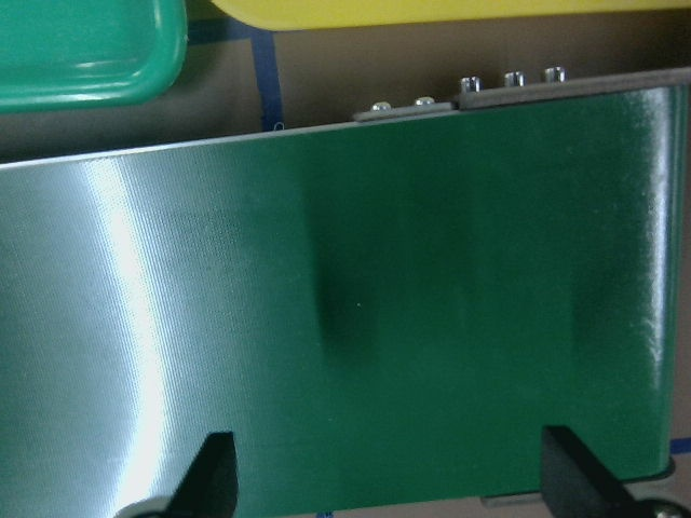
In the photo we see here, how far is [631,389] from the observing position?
188mm

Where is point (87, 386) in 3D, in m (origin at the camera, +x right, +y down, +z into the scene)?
(-0.097, 0.048, 0.187)

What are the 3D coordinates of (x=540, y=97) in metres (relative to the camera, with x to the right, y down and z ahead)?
(0.062, -0.052, 0.162)

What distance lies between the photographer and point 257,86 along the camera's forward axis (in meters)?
0.225

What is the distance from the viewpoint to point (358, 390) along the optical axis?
188 millimetres

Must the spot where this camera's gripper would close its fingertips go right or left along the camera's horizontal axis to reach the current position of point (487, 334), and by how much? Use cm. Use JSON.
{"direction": "right", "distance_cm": 3.9}

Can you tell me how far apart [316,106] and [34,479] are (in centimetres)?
19.4

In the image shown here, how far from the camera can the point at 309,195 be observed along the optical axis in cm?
16.9

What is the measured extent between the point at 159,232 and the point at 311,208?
5.3cm

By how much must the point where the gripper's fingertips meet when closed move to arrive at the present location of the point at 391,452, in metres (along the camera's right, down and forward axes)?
(0.005, 0.017, 0.034)

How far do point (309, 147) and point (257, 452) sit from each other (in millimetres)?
117

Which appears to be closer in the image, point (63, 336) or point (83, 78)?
point (63, 336)

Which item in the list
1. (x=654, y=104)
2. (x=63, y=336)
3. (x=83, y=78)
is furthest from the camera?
(x=83, y=78)

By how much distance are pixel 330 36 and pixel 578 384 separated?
175mm

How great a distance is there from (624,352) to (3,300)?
0.225 meters

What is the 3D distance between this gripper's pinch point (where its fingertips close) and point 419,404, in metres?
0.033

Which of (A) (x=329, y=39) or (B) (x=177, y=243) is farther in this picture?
(A) (x=329, y=39)

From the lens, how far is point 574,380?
18.7 cm

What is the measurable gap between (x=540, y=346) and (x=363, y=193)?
86 mm

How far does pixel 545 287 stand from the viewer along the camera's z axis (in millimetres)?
178

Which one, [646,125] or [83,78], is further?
[83,78]

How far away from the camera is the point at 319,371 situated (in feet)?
0.610

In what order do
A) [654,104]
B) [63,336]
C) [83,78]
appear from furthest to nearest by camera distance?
1. [83,78]
2. [63,336]
3. [654,104]

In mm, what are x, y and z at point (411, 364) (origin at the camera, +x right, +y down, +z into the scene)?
(24, 39, 185)

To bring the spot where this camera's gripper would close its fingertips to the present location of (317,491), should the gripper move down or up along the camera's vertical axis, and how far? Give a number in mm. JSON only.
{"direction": "down", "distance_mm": 34}

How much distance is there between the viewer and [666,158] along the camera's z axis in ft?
0.547

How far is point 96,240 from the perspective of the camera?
0.172 m
